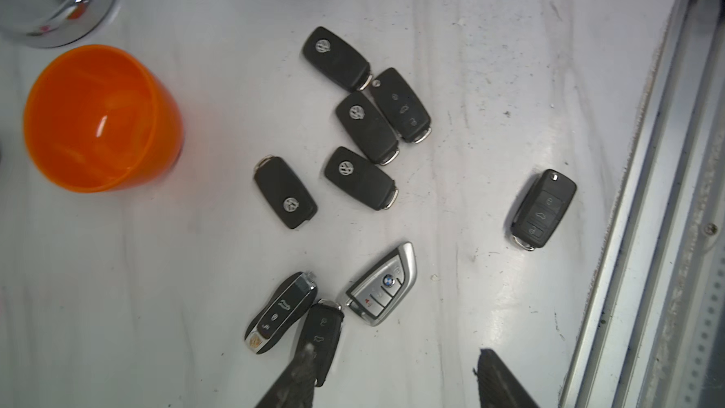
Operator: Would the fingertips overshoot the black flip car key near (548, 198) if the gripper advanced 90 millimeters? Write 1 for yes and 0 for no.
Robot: 0
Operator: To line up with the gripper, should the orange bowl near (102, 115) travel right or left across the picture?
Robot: right
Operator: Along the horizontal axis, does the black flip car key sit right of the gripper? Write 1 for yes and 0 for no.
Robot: 1
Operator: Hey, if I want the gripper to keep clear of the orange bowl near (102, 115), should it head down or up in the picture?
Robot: down
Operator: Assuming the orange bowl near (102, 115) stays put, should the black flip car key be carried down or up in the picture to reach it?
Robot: up
